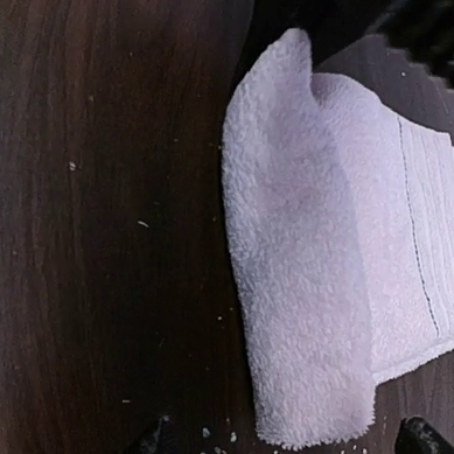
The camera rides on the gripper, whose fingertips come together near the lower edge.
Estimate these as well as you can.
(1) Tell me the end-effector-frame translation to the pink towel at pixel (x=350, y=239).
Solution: right: 2.2 cm, then up: 2.8 cm, then forward: 6.3 cm
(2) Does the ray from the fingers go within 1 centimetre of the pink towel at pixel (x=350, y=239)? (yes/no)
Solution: no
